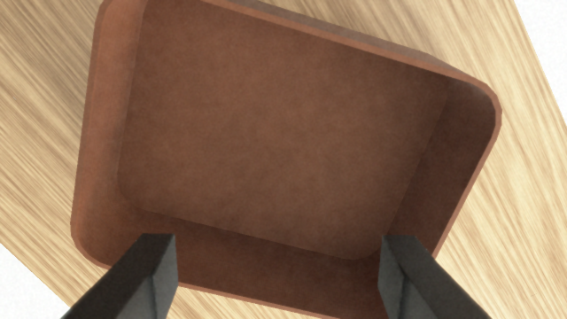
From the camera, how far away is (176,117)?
0.650 ft

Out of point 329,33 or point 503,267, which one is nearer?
point 329,33

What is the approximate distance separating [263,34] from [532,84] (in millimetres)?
123

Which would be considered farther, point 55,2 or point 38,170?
point 38,170

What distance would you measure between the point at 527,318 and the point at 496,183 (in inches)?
3.62

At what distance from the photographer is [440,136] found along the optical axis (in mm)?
193

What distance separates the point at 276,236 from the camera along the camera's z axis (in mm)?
223

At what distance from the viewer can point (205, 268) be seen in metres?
0.189

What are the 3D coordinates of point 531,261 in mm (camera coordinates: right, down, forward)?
(133, 55, 234)

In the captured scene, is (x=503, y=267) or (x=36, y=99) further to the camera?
(x=503, y=267)

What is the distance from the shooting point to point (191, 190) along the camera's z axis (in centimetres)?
21.2

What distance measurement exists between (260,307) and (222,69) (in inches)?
5.30

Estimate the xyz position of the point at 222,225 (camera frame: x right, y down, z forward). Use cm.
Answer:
(-3.1, 3.3, 22.0)

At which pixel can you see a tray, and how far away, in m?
(271, 150), 0.205 m

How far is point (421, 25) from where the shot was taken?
0.186 metres

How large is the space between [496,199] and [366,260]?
0.236 feet

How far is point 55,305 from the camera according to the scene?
0.245 metres

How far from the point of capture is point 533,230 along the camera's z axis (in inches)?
8.92
